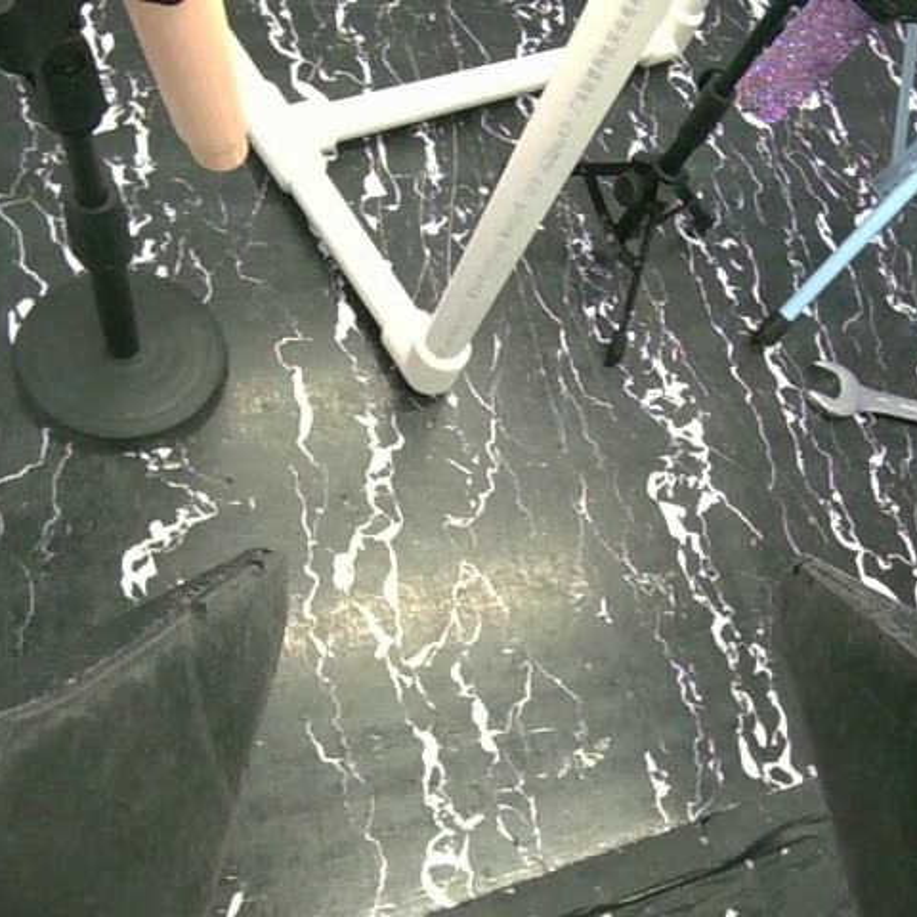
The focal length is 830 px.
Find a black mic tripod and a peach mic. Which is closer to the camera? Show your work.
Black mic tripod: pixel (121, 342), depth ≈ 43.4 cm
Peach mic: pixel (201, 62), depth ≈ 31.3 cm
Compare the depths: 31.3 < 43.4
Closer: peach mic
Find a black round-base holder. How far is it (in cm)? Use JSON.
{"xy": [138, 400], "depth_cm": 44.8}
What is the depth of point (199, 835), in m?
0.113
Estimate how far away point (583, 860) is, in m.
0.457
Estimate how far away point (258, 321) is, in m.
0.503
